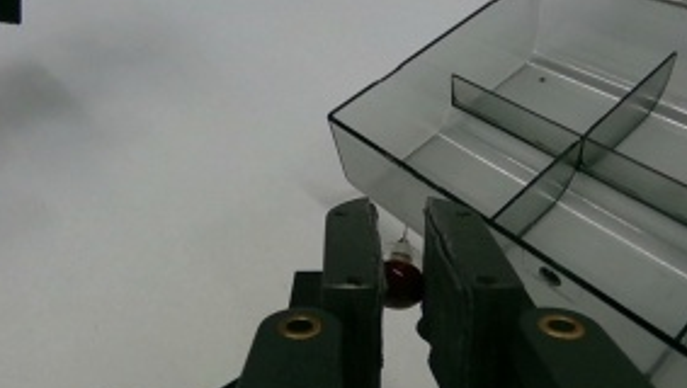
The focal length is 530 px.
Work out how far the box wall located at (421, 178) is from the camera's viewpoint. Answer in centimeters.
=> 15.5 cm
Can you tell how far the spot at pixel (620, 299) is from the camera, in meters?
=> 0.163 m
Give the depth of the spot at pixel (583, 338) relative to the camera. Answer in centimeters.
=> 6.6 cm
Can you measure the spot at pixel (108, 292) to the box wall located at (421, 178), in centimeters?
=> 13.3 cm
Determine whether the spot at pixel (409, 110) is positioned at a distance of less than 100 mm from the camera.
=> no
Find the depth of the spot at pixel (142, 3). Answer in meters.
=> 0.373 m
